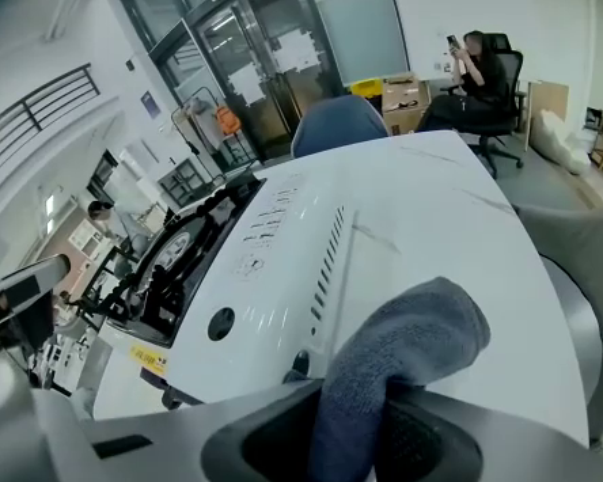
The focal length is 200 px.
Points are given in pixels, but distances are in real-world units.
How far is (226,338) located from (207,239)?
0.405ft

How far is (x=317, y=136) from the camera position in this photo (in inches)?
36.15

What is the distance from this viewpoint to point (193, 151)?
3.523 m

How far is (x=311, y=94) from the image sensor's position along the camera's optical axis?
267.3 cm

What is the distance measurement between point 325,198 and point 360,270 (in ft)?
0.262

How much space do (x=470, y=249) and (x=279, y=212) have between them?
0.184 meters

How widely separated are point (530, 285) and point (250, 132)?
12.738ft

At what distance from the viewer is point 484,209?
183mm

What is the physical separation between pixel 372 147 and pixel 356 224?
0.850ft

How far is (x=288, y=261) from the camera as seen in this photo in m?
0.139

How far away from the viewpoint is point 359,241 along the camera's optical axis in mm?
234

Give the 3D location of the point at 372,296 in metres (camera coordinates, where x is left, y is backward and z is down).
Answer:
(-0.064, -0.174, 0.050)

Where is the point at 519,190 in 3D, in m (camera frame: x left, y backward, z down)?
(-1.615, -1.048, -0.488)

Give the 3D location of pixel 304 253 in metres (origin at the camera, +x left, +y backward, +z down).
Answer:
(-0.002, -0.148, 0.009)

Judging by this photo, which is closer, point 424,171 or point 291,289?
point 291,289

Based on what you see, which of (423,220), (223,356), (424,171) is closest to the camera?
(223,356)

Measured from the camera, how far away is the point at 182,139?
3375mm

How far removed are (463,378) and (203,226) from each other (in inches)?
10.67

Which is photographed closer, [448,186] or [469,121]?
[448,186]

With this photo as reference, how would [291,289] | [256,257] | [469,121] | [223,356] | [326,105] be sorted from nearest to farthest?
[223,356] → [291,289] → [256,257] → [326,105] → [469,121]

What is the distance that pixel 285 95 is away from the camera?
278.7 cm

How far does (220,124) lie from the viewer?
2.848 metres

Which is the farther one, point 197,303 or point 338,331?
point 338,331
